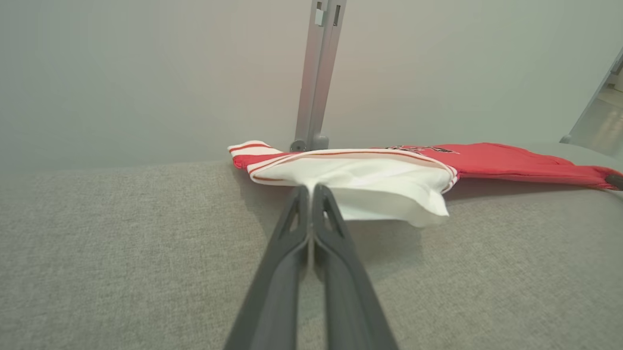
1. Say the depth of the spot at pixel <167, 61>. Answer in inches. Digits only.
18.3
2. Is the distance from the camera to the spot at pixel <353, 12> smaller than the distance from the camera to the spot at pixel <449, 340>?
No.
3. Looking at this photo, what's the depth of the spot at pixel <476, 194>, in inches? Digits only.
11.2
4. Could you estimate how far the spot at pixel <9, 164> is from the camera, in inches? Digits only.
17.6
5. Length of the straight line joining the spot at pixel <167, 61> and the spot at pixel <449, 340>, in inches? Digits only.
20.3
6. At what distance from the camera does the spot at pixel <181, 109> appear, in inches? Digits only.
20.1
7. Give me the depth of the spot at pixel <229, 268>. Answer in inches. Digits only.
6.6
